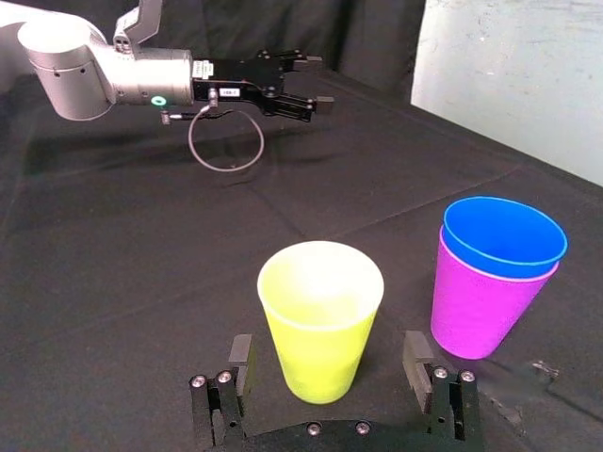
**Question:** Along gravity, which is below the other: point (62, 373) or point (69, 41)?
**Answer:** point (62, 373)

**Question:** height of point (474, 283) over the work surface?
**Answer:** approximately 7.2 cm

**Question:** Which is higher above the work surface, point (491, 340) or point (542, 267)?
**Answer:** point (542, 267)

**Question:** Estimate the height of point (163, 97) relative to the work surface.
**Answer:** approximately 9.6 cm

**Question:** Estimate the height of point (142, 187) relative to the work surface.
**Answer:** approximately 0.0 cm

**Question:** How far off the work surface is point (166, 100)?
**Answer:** approximately 9.3 cm

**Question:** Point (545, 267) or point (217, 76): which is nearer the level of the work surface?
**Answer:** point (545, 267)

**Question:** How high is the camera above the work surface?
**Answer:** approximately 21.6 cm

